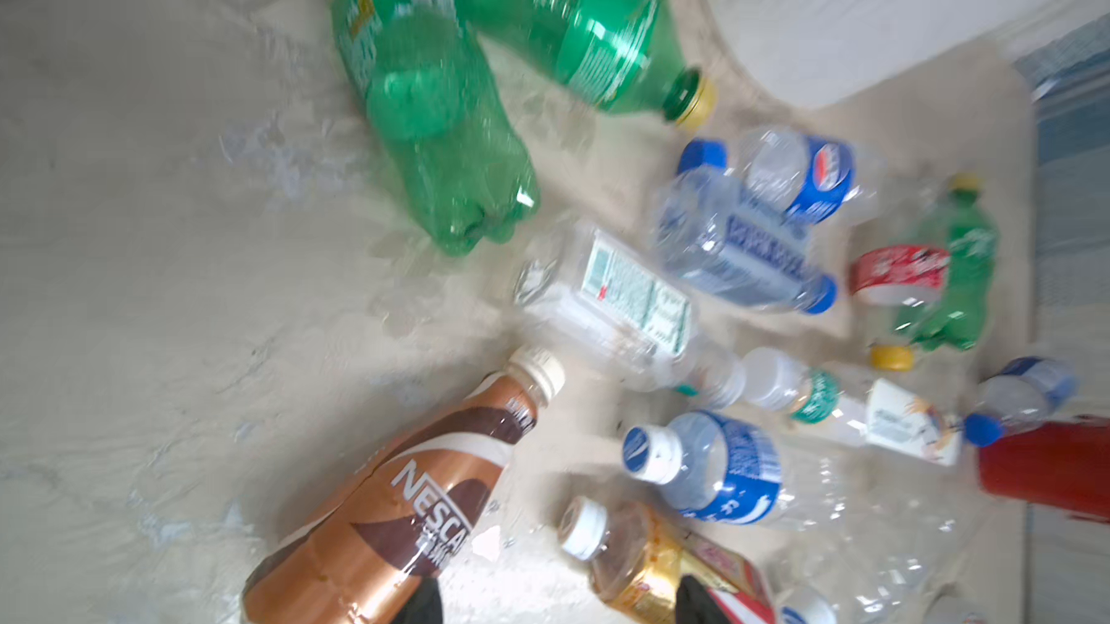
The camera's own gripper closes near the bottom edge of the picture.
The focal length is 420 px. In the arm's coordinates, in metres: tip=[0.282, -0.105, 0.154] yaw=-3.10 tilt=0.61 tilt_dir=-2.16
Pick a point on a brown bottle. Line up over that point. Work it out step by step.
Brown bottle: pixel (344, 572)
Going straight down, the gripper lands at: (469, 485)
Offset right in the image ~ -0.048 m
Offset up in the image ~ -0.022 m
Image right, in the arm's axes = (cos(yaw), sin(yaw)) = (cos(-3.10), sin(-3.10)) = (-0.999, -0.042)
Image up, in the arm's axes = (-sin(yaw), cos(yaw)) = (0.042, -0.999)
Move = offset right * image right + offset up * image up = -0.048 * (-0.999, -0.042) + (-0.022) * (0.042, -0.999) = (0.047, 0.024) m
New position = tip + move = (0.282, -0.105) + (0.047, 0.024) = (0.329, -0.081) m
Length of the move = sqrt(0.047**2 + 0.024**2) = 0.053 m
Lined up before moving (within 0.02 m)? 0.053 >= 0.02, so no
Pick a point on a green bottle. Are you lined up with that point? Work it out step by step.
Green bottle: pixel (418, 70)
Going straight down, the gripper lands at: (469, 485)
Offset right in the image ~ -0.021 m
Offset up in the image ~ 0.163 m
Image right, in the arm's axes = (cos(yaw), sin(yaw)) = (cos(-3.10), sin(-3.10)) = (-0.999, -0.042)
Image up, in the arm's axes = (-sin(yaw), cos(yaw)) = (0.042, -0.999)
Move = offset right * image right + offset up * image up = -0.021 * (-0.999, -0.042) + 0.163 * (0.042, -0.999) = (0.028, -0.162) m
New position = tip + move = (0.282, -0.105) + (0.028, -0.162) = (0.310, -0.267) m
Length of the move = sqrt(0.028**2 + (-0.162)**2) = 0.164 m
Lined up (within 0.02 m)? 0.164 >= 0.02, so no
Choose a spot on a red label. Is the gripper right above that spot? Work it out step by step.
Red label: pixel (904, 263)
Going straight down, the gripper lands at: (469, 485)
Offset right in the image ~ 0.361 m
Offset up in the image ~ 0.126 m
Image right, in the arm's axes = (cos(yaw), sin(yaw)) = (cos(-3.10), sin(-3.10)) = (-0.999, -0.042)
Image up, in the arm's axes = (-sin(yaw), cos(yaw)) = (0.042, -0.999)
Move = offset right * image right + offset up * image up = 0.361 * (-0.999, -0.042) + 0.126 * (0.042, -0.999) = (-0.355, -0.141) m
New position = tip + move = (0.282, -0.105) + (-0.355, -0.141) = (-0.073, -0.246) m
Length of the move = sqrt((-0.355)**2 + (-0.141)**2) = 0.382 m
Lined up (within 0.02 m)? 0.382 >= 0.02, so no
